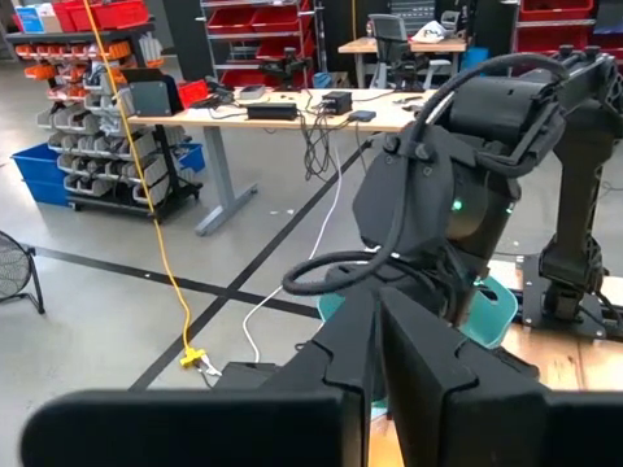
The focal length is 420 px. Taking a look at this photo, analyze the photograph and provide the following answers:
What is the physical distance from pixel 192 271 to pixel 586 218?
2.26 metres

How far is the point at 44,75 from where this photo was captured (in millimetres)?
2930

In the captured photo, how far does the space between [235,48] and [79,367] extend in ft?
14.90

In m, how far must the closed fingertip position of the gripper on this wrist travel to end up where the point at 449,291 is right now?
0.20

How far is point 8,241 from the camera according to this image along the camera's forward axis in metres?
2.27

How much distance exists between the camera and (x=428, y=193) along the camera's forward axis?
0.24 metres

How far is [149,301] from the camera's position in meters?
2.30

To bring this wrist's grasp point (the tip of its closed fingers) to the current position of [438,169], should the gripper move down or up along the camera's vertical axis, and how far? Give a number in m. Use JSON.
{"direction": "up", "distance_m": 0.057}

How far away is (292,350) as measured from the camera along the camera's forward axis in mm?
1886

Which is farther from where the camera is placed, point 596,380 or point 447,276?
point 596,380

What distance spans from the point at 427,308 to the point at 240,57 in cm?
572.4

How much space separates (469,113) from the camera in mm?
297

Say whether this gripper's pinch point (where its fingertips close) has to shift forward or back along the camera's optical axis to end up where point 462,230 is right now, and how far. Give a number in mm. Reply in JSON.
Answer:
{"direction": "forward", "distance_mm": 149}

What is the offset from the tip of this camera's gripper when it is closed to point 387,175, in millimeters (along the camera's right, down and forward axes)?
(30, -56, 149)

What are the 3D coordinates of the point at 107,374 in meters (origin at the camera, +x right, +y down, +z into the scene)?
(-0.894, 0.618, 1.885)

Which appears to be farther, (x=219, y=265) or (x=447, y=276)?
(x=219, y=265)

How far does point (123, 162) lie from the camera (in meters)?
2.94

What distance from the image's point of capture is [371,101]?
7.956 feet

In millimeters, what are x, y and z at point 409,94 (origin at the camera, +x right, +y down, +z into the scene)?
(585, -830, 2470)

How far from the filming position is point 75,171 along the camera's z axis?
10.216 ft

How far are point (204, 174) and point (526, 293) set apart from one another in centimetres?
326.2

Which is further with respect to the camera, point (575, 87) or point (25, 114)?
point (25, 114)

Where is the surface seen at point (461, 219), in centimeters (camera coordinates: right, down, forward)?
(9.1, -0.8, 24.9)

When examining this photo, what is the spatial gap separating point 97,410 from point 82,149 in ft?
11.04

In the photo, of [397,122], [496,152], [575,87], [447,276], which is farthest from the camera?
[397,122]

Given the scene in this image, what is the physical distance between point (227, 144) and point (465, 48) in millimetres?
2487

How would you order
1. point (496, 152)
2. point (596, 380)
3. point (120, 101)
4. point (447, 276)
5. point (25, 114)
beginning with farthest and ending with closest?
1. point (25, 114)
2. point (120, 101)
3. point (596, 380)
4. point (447, 276)
5. point (496, 152)
